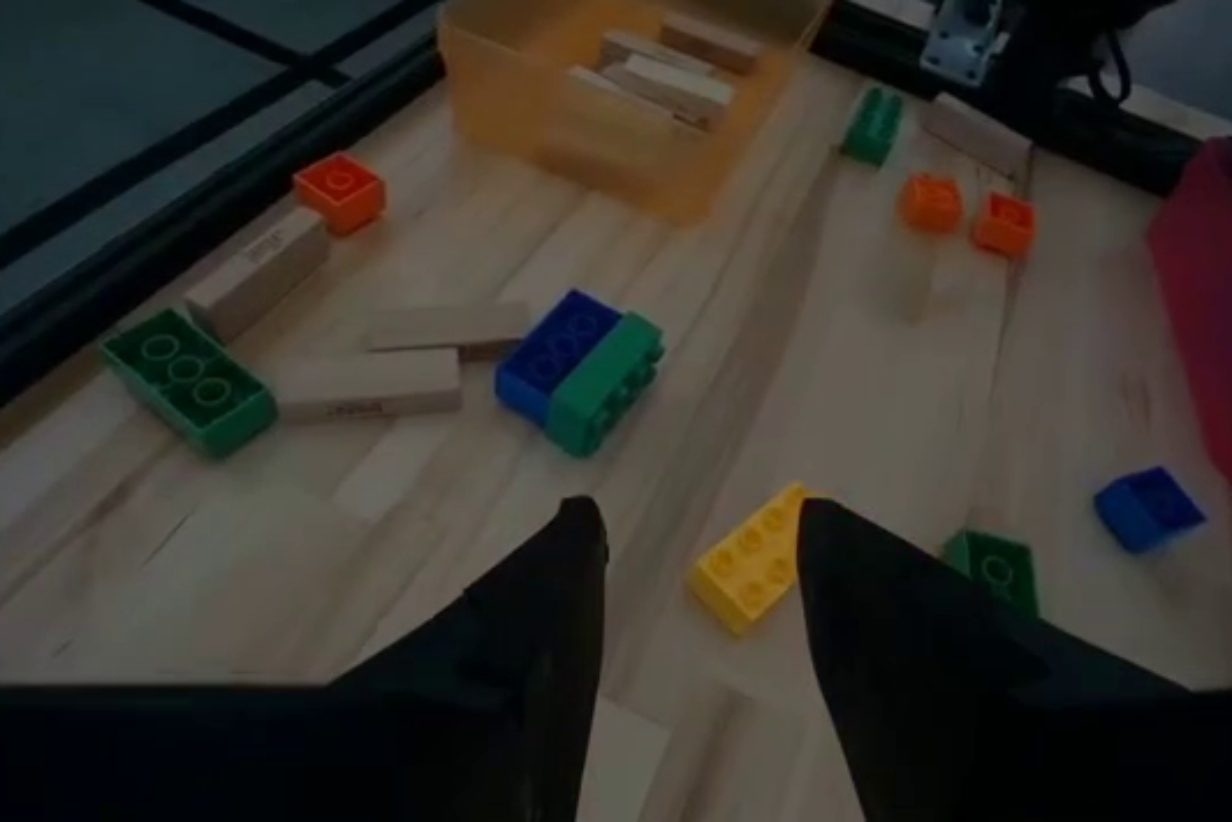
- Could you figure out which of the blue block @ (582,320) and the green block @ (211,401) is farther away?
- That would be the blue block.
